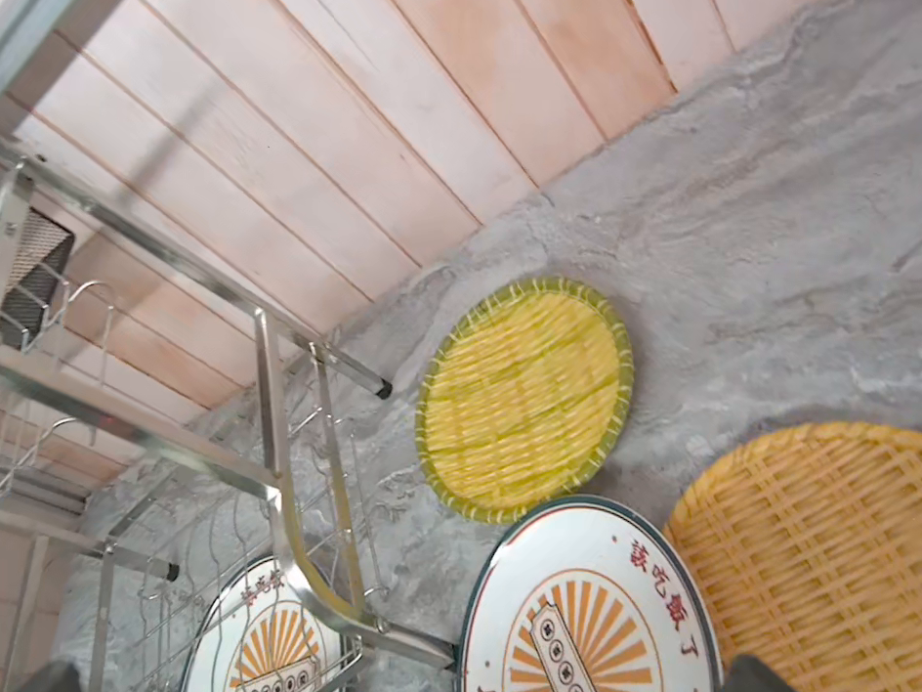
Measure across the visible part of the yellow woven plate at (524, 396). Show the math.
Real size ≈ 18.3 cm
Opposite edges: (418, 449), (629, 343)
Size in the image = √((629 - 418)² + (449 - 343)²) = 236 px
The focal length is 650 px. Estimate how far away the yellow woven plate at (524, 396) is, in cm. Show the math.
Depth = focal length × real size / size in the image = 650 × 18.3 / 236 = 50.4 cm
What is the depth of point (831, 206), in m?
0.410
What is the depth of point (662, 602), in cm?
34.4
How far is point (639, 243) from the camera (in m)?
0.499
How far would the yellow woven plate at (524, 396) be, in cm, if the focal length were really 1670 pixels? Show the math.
Depth = focal length × real size / size in the image = 1670 × 18.3 / 236 = 129.5 cm
